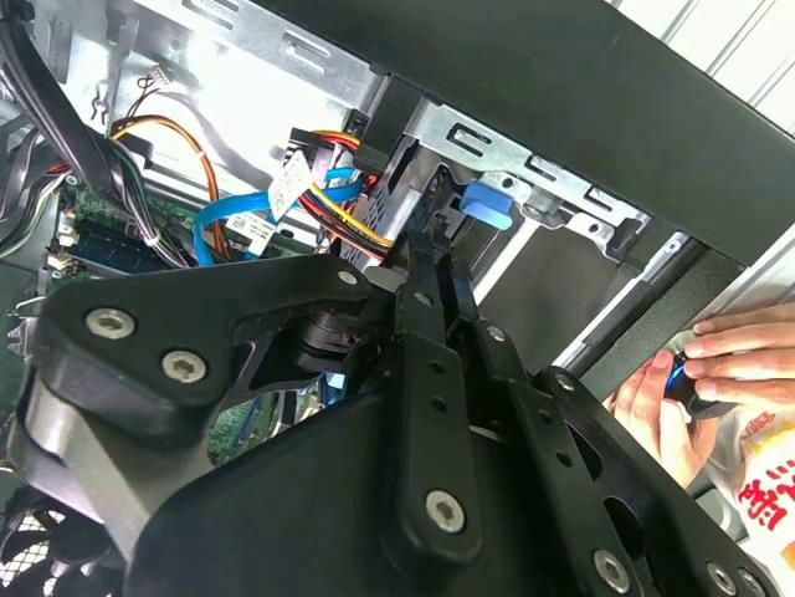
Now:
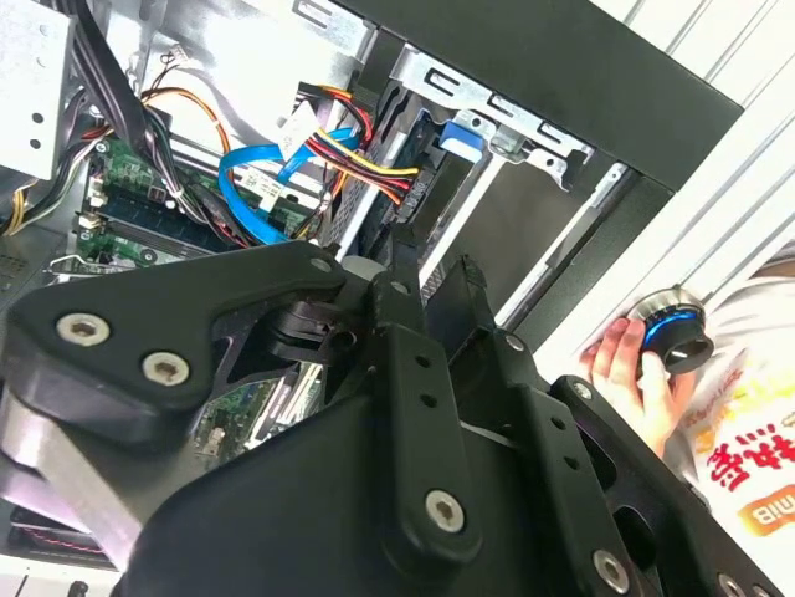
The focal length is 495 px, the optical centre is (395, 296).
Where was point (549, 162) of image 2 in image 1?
[593, 227]
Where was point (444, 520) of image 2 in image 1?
on the gripper
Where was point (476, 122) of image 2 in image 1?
[507, 183]
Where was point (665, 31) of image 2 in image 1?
[704, 54]
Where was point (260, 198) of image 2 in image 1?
[249, 241]
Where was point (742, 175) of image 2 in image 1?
hidden
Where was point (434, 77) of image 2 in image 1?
[459, 134]
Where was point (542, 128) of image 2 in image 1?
[590, 194]
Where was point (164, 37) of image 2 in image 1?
[142, 58]
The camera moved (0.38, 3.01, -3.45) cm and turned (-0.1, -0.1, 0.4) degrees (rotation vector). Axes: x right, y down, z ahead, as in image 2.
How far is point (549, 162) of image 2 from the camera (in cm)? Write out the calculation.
Match in image 1: (593, 227)
Lens distortion: small
Corrected for the turn = (593, 227) rotated by (0.1, 0.1, -0.4) degrees = (594, 225)
Disparity in y = 225 − 162 = 63 px
Pixels from centre = 225 − 296 = -71 px
Depth = (focal length × move down − pixels from centre × move ahead) / disparity = (495 × 3.01 − (-71) × (-3.45)) / 63 = (1489.95 − 244.95) / 63 = 1245 / 63 = 19.8 cm
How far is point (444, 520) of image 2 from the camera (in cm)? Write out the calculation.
Match in image 1: it moves with the camera, so can't triangulate
Depth by eye ≈ 6.2 cm
